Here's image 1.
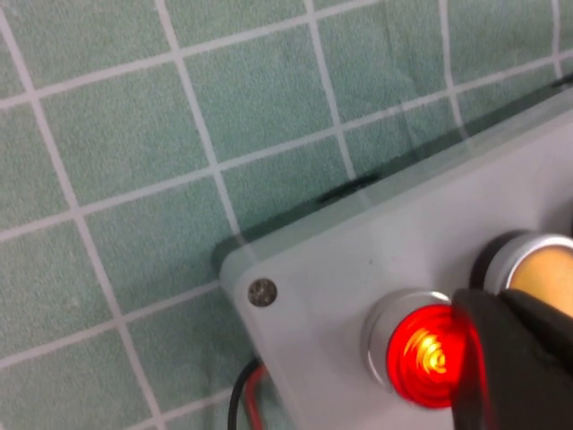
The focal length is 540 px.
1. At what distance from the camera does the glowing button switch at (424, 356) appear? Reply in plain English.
Around 0.115 metres.
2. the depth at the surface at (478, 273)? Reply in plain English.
0.131 metres from the camera.
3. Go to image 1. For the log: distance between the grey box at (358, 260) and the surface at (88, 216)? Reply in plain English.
Just about 0.093 metres.
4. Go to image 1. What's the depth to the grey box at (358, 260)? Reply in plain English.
Somewhere near 0.125 metres.
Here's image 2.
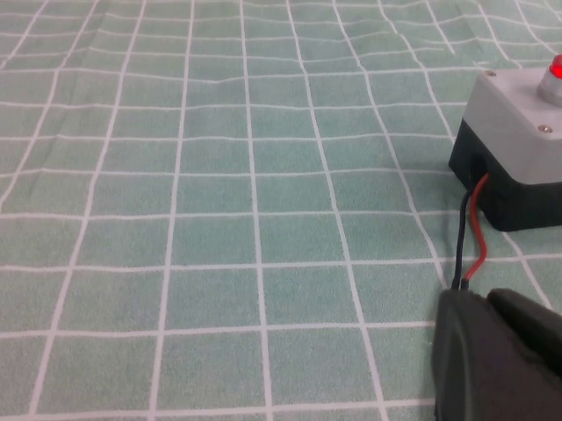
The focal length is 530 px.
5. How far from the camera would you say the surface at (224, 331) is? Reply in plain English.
It's roughly 0.251 metres from the lens.
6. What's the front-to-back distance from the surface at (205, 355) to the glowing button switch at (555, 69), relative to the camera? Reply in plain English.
About 0.042 metres.
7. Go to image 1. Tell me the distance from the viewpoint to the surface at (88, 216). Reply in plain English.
Close to 0.173 metres.
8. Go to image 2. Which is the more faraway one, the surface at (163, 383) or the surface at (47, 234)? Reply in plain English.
That's the surface at (47, 234).
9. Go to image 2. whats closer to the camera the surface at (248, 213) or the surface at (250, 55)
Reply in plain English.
Should be the surface at (248, 213).
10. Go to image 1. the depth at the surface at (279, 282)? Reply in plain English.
Looks like 0.122 metres.
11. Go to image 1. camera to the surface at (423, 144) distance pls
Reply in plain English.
Somewhere near 0.193 metres.
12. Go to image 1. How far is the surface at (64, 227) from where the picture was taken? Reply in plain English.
The camera is 0.172 metres from the surface at (64, 227).
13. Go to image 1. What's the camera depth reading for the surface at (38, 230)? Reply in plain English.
Roughly 0.171 metres.
